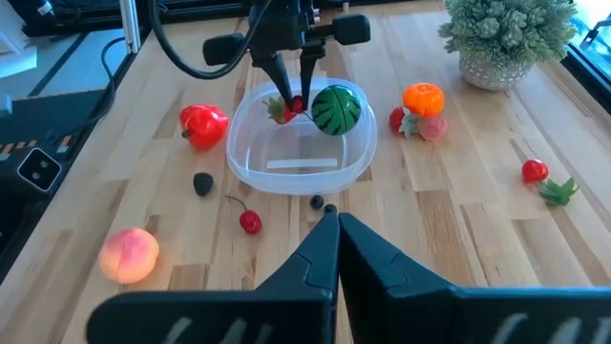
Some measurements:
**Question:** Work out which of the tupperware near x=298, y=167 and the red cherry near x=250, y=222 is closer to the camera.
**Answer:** The red cherry

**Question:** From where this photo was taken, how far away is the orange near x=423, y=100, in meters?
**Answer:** Approximately 0.400 meters

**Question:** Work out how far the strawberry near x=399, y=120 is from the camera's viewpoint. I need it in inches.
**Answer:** Approximately 16.1 inches

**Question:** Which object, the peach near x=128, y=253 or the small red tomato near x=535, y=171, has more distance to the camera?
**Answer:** The small red tomato

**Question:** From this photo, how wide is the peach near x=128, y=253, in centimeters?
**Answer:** Approximately 5.2 centimeters

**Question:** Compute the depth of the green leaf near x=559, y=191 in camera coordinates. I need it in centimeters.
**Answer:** Approximately 33.4 centimeters

